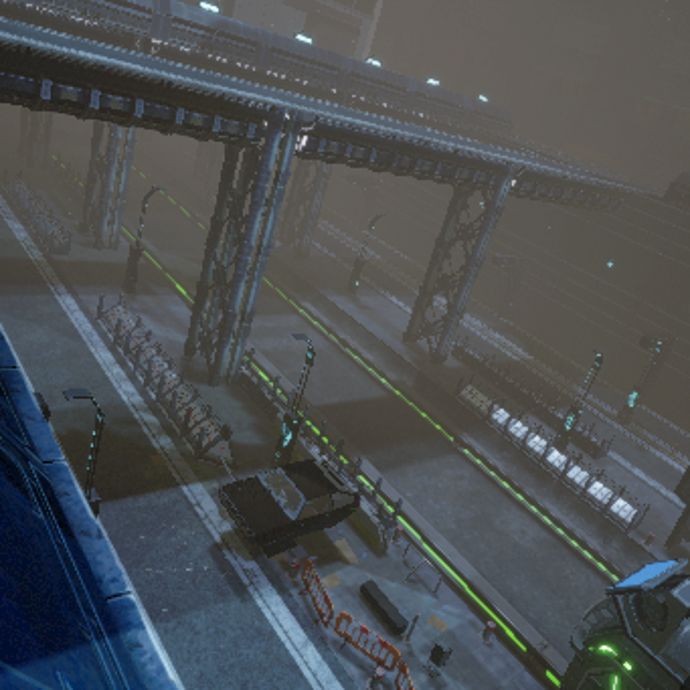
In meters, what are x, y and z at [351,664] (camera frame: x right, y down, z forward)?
(0.25, 8.51, 17.60)

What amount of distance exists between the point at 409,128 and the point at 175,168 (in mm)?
36421

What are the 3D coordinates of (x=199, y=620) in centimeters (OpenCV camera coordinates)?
(-375, 724, 1767)

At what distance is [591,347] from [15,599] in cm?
4577

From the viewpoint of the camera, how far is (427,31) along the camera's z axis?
72633 millimetres

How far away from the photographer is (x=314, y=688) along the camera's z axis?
1669 centimetres

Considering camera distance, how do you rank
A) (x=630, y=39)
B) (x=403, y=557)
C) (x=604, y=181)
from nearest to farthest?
1. (x=403, y=557)
2. (x=604, y=181)
3. (x=630, y=39)

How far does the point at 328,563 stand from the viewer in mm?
20722

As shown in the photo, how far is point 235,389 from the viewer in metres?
28.6

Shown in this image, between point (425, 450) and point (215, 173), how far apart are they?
3591 cm

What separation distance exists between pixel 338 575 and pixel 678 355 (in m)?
28.3

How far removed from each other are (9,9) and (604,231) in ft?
116

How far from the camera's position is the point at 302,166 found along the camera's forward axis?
46238 millimetres

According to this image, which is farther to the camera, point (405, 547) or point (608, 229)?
point (608, 229)

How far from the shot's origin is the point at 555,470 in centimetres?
2947

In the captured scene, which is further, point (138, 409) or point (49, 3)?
point (49, 3)

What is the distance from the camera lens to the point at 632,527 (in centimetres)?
2666

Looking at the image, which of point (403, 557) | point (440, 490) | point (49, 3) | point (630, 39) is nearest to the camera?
point (403, 557)

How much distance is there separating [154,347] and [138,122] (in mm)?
11565

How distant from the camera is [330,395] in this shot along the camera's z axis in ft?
107

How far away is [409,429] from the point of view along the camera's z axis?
3176 centimetres

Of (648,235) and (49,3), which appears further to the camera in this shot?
(648,235)

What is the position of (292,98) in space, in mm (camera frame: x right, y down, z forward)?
(-2009, -9996, 26080)
